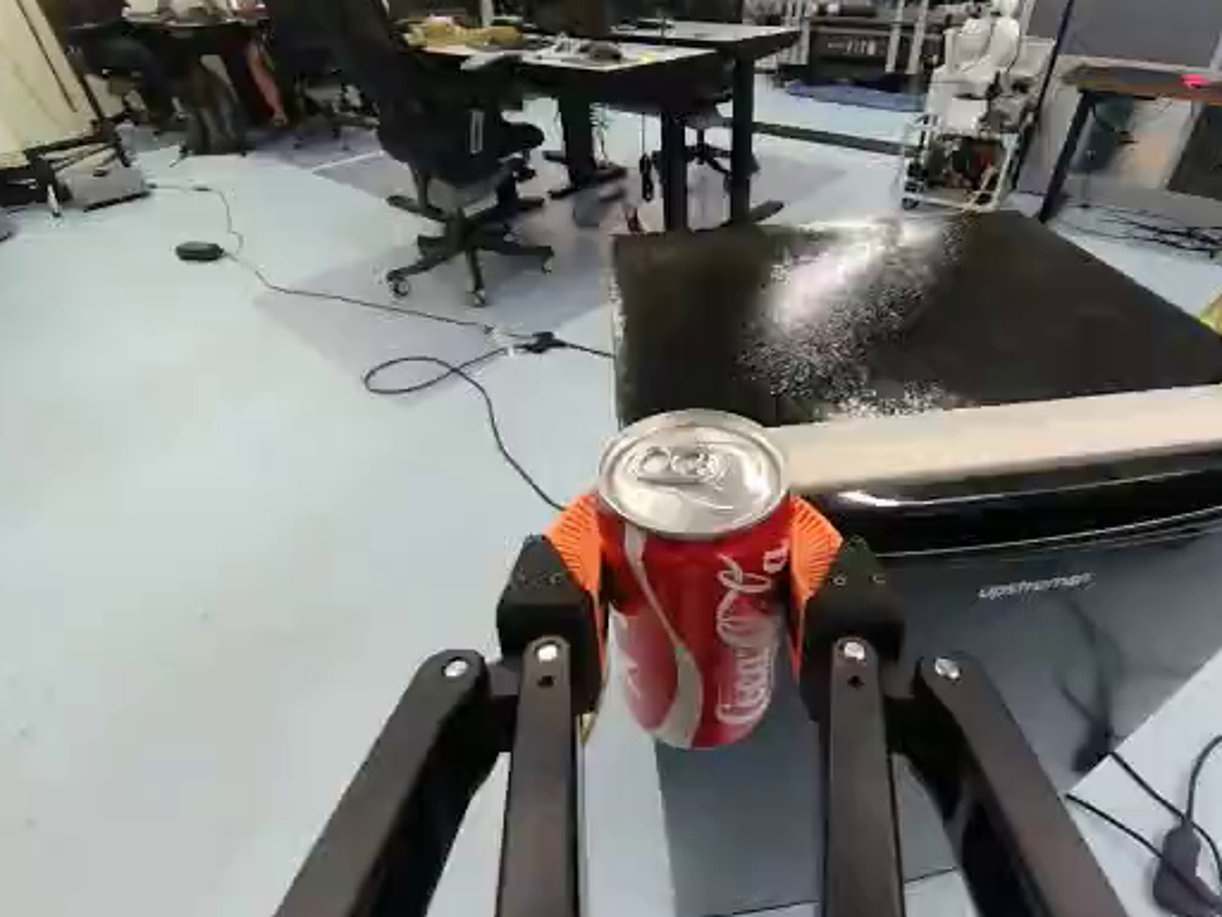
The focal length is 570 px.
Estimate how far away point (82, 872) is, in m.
0.775
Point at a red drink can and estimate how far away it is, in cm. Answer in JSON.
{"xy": [693, 500], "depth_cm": 15.3}
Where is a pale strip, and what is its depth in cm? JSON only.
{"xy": [1134, 423], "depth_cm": 35.3}
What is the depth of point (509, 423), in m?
1.585
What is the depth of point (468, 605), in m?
1.135
